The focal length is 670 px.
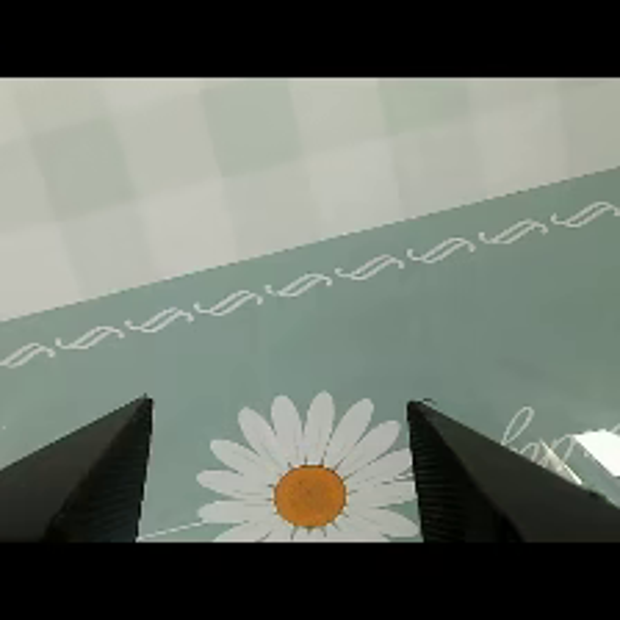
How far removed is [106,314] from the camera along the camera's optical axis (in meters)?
0.316

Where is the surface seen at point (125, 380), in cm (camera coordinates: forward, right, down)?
(32.6, -8.0, 2.9)

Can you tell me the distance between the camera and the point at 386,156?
0.300m

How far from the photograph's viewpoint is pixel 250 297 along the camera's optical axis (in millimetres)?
316

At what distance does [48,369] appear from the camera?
12.72 inches

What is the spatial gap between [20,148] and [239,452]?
17.7 cm

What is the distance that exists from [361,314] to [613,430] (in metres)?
0.147

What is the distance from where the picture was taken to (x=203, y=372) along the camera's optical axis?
1.070 ft

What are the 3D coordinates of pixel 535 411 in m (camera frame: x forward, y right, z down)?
(0.339, 0.126, 0.046)

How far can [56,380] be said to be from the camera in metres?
0.325

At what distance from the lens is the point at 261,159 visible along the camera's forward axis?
0.298 meters

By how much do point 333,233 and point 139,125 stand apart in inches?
3.89

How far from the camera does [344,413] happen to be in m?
0.335

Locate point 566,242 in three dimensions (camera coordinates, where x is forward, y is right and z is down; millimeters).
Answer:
(314, 131, -37)

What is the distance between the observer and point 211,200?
0.303 metres

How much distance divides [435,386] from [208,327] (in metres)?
0.116

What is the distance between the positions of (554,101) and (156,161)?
0.588 ft

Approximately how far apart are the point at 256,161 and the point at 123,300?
0.090 meters
